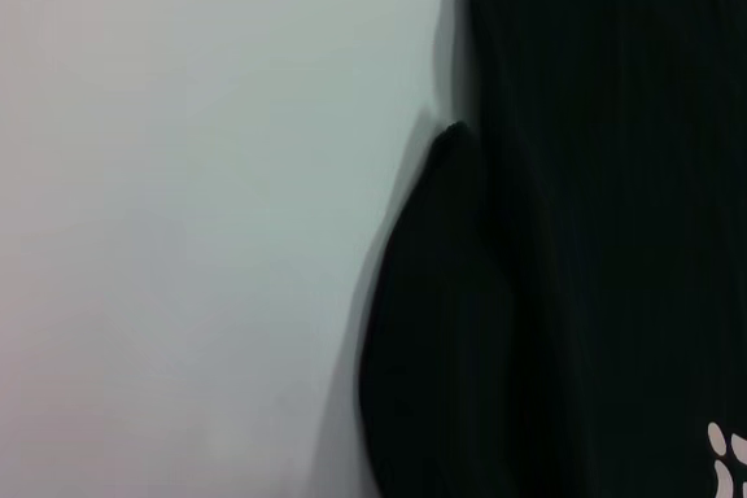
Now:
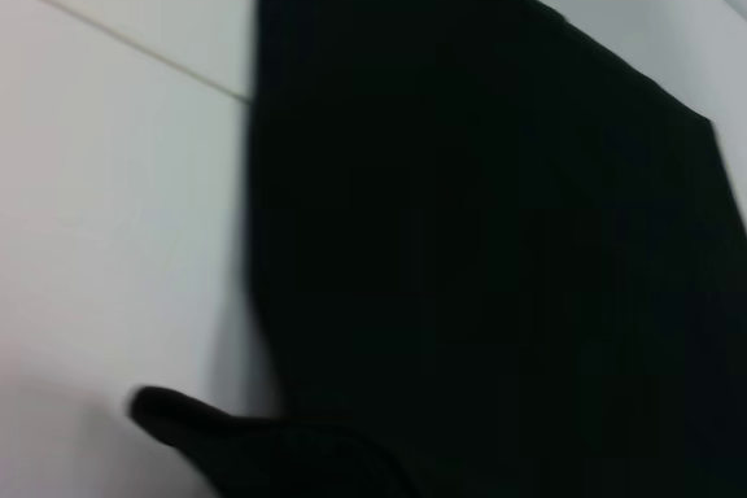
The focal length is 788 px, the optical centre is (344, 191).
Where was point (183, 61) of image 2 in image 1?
out of view
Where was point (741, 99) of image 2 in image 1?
out of view
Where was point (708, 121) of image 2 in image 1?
out of view
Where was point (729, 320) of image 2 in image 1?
out of view
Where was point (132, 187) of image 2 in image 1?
out of view
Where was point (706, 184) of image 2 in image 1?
out of view
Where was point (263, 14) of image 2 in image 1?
out of view
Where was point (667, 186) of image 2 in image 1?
out of view
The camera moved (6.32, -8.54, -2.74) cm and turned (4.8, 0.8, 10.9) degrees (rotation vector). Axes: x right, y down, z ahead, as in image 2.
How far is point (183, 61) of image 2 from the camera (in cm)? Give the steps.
Same point in image 1: out of view, so can't triangulate
Depth by eye ≈ 35.1 cm
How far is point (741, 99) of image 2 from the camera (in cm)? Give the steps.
Same point in image 1: out of view, so can't triangulate
Depth by eye ≈ 86.2 cm
